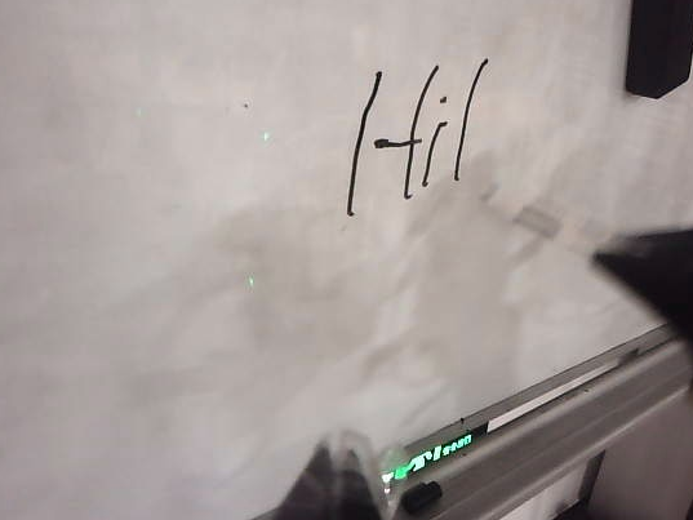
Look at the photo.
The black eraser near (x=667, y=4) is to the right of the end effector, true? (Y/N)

Y

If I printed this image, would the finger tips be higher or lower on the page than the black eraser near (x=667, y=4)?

The finger tips are lower in the image.

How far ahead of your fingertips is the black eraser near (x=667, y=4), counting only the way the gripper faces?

Estimated 378 millimeters.

